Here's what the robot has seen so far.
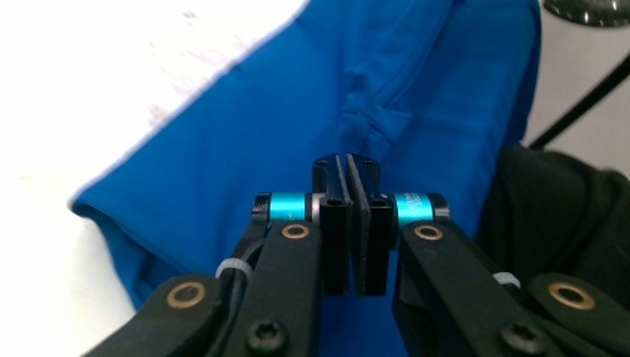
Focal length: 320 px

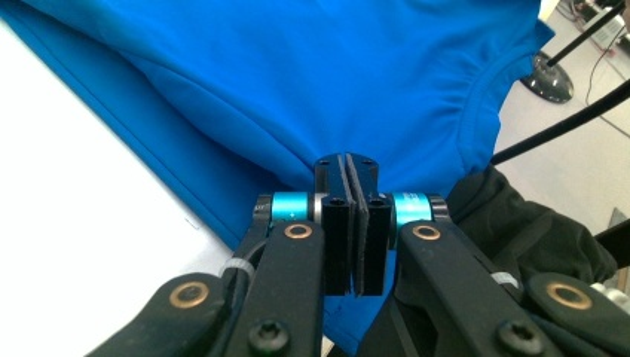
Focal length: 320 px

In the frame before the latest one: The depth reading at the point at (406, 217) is 85 mm.
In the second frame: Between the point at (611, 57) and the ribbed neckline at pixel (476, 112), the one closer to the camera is the ribbed neckline at pixel (476, 112).
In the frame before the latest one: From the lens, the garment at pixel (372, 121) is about 163 mm away.
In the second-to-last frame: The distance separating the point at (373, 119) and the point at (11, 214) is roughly 189 mm.
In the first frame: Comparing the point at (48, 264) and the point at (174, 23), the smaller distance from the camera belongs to the point at (48, 264).
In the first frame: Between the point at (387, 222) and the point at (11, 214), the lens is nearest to the point at (387, 222).
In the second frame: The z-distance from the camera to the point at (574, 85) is 1672 mm.
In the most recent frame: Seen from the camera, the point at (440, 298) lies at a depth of 55 mm.
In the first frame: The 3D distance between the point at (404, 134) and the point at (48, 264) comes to 183 mm.
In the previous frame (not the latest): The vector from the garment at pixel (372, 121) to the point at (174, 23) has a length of 198 mm.
